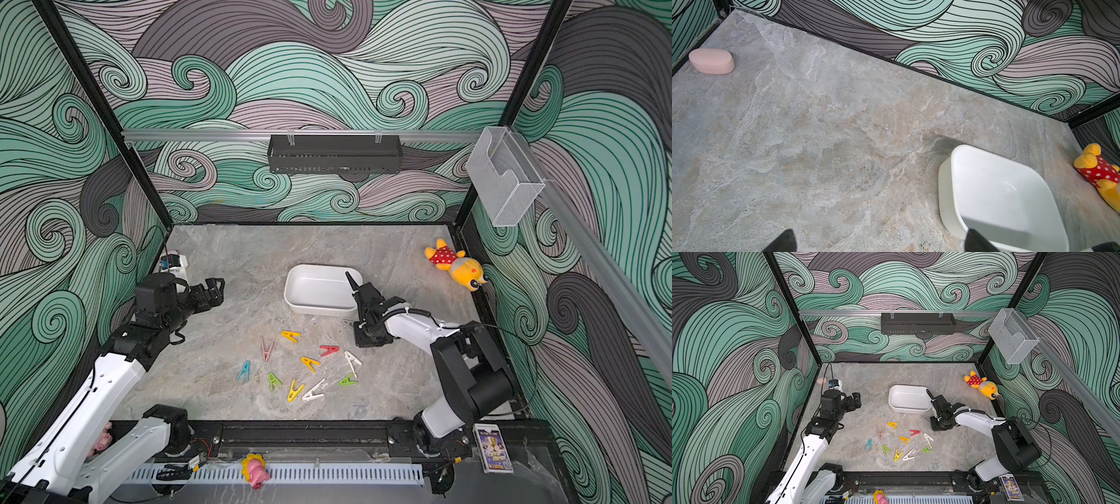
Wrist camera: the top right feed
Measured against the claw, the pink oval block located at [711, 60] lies left.
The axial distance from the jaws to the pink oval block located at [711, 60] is 28.2 cm.
